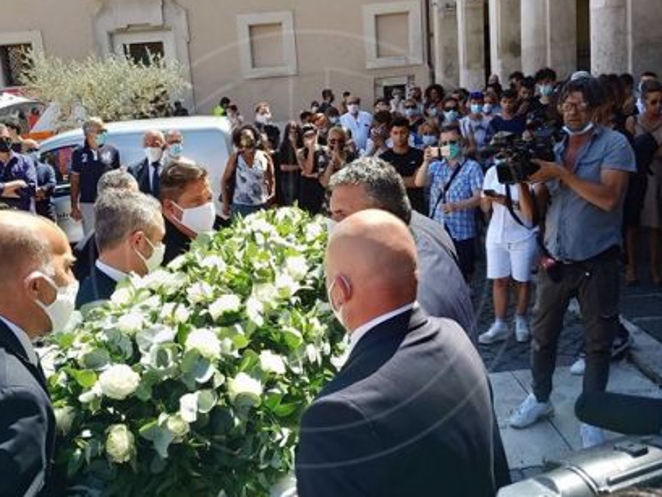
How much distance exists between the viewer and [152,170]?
25.8 ft

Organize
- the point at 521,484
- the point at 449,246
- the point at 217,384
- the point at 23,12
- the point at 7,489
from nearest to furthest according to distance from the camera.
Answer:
the point at 521,484
the point at 7,489
the point at 217,384
the point at 449,246
the point at 23,12

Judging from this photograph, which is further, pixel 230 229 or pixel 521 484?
pixel 230 229

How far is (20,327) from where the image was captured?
2.27 metres

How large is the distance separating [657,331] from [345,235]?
4981mm

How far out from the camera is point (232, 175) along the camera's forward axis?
8696 millimetres

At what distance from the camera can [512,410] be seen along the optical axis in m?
5.34

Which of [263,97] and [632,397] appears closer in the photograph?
[632,397]

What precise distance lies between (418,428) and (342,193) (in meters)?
2.06

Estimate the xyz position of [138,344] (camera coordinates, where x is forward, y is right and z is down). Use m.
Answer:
(2.61, -0.60, 0.30)

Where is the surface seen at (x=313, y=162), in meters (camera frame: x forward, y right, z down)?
(9.80, -0.21, -0.99)

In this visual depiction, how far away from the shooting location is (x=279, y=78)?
2652 cm

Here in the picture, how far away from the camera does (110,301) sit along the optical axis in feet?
10.3

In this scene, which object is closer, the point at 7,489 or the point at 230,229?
the point at 7,489

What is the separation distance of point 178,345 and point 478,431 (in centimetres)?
100

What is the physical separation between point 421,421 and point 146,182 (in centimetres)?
630

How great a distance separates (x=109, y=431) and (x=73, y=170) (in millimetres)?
7513

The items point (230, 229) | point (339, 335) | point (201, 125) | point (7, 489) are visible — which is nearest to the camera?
point (7, 489)

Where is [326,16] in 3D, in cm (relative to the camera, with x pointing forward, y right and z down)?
(2609, -15, -710)

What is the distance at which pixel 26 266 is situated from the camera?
2.28 m

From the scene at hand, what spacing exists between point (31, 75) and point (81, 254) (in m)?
18.7

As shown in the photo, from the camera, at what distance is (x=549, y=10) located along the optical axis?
13.5 metres

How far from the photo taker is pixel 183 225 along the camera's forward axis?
16.2 feet
